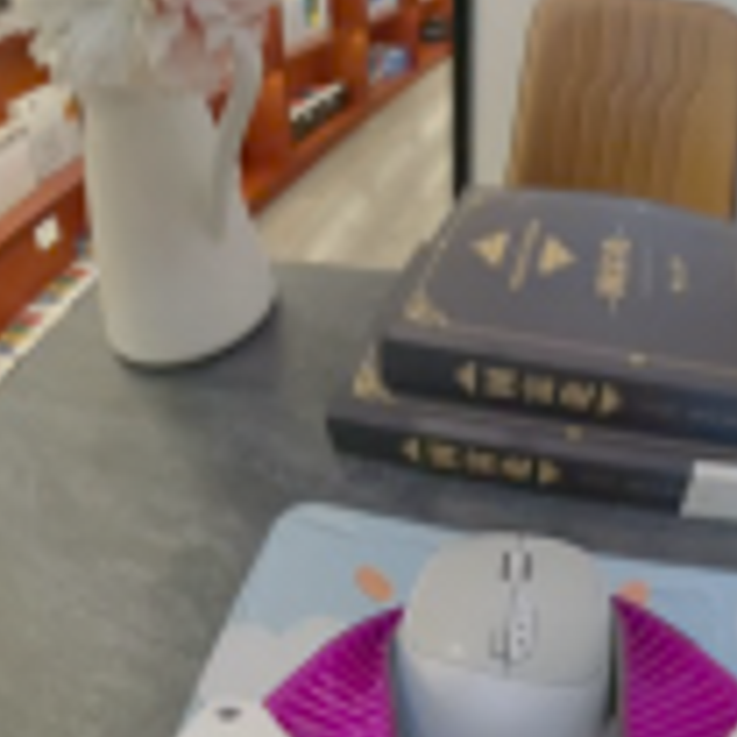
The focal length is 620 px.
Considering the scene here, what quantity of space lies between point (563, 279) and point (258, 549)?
201mm

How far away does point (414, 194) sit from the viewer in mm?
2475

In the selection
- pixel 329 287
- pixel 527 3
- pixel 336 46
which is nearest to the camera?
pixel 329 287

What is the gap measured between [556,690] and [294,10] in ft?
8.646

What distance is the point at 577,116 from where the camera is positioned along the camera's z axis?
99.6 centimetres

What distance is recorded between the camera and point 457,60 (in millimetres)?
1177

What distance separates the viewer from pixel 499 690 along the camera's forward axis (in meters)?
0.105

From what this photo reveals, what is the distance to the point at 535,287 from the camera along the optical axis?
30.0 centimetres

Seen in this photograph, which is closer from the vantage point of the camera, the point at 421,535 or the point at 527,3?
the point at 421,535

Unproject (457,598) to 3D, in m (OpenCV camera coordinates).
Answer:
(0.017, 0.049, 0.125)

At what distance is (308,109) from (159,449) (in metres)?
2.521

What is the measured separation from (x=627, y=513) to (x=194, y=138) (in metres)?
0.308

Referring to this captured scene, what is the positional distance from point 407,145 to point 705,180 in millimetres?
2150

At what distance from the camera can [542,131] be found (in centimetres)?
102.4

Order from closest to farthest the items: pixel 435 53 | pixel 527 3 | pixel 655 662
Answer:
pixel 655 662
pixel 527 3
pixel 435 53

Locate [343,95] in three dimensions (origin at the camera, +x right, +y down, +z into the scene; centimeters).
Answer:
(-17.1, -135.3, 290.0)

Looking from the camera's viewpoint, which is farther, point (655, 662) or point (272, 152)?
point (272, 152)

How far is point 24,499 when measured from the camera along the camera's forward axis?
32.0 centimetres

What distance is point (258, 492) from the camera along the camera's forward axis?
30.9 cm

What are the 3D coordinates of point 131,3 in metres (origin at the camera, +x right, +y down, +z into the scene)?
(-0.110, -0.151, 0.215)

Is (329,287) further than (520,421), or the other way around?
(329,287)

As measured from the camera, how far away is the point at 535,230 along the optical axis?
13.40 inches

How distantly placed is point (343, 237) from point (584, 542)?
80.30 inches
